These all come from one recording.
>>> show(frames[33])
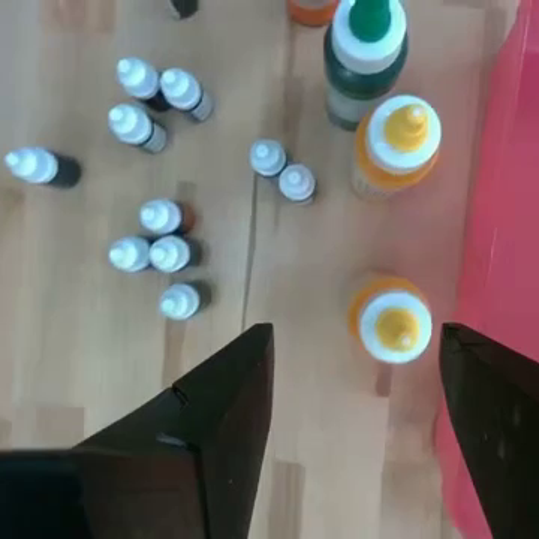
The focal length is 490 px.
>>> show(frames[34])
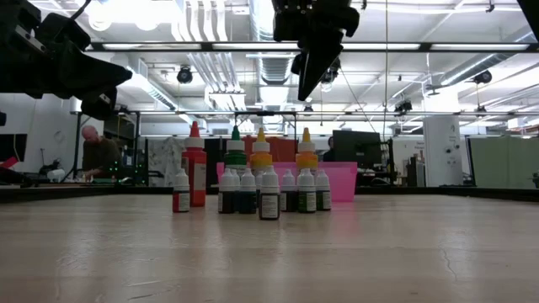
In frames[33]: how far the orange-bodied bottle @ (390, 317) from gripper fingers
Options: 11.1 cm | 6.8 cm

6.8 cm

